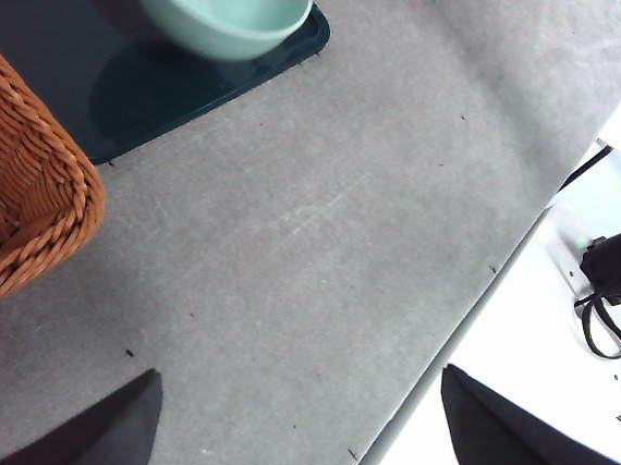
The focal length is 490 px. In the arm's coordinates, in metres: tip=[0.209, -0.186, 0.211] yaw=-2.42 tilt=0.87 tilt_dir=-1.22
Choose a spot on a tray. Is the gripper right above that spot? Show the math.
Tray: at (166, 92)
Spot straight below the gripper: (175, 445)
Error right in the picture ~ -0.035 m
Error up in the picture ~ 0.233 m
Picture right, in the arm's axes = (cos(yaw), sin(yaw)) = (cos(-2.42), sin(-2.42)) = (-0.751, -0.661)
Picture up, in the arm's axes = (-sin(yaw), cos(yaw)) = (0.661, -0.751)
Move = error right * picture right + error up * picture up = -0.035 * (-0.751, -0.661) + 0.233 * (0.661, -0.751) = (0.180, -0.152) m
Target = tip + move = (0.209, -0.186) + (0.180, -0.152) = (0.389, -0.338) m
Distance to move = sqrt(0.180**2 + (-0.152)**2) = 0.236 m
Lined up (within 0.02 m)? 0.236 >= 0.02, so no
